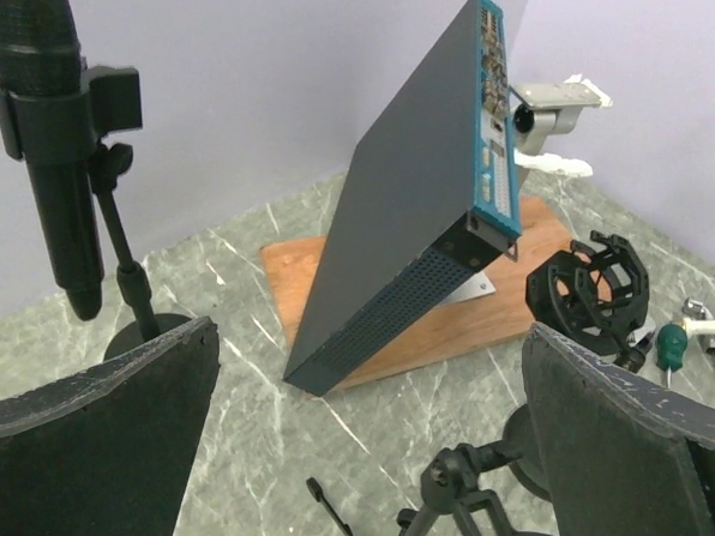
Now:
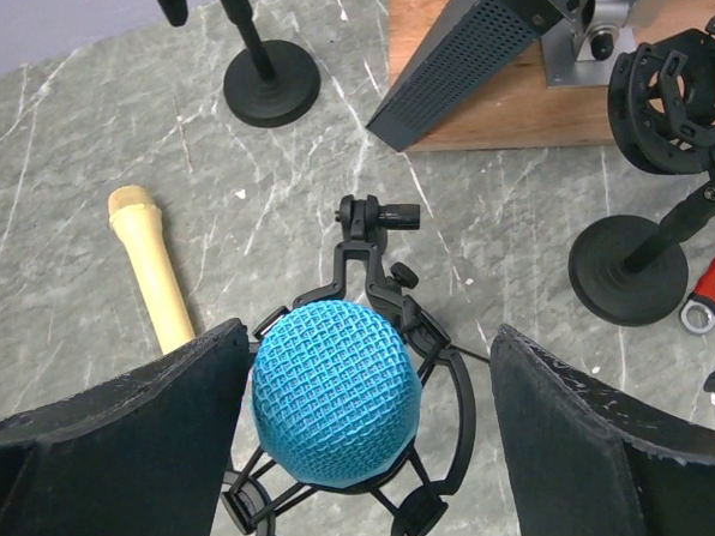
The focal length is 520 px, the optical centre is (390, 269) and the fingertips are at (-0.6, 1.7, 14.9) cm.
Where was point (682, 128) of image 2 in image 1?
[601, 321]
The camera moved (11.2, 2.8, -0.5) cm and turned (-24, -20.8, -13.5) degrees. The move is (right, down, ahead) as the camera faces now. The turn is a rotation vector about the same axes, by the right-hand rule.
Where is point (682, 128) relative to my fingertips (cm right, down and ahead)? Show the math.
Same point in image 1: (601, 321)
Lens distortion: small
Without the rotation = (601, 321) rotated by (24, 20.8, 13.5) degrees = (889, 173)
Parallax in x = 889 - 682 = 207 px
Pixels from centre = 889 - 390 = 499 px
Depth = (focal length * move right - pixels from centre * move ahead) / parallax = (520 * 11.2 - 499 * (-0.5)) / 207 = (5824 - (-249.5)) / 207 = 6073.5 / 207 = 29.3 cm
Right of the camera ≈ 16.6 cm
Down from the camera ≈ -8.0 cm
Offset = (right, down, depth) - fingertips = (16.6, -8.0, 29.3) - (-0.6, 1.7, 14.9) = (17.2, -9.7, 14.4) cm
Between the fingers? no
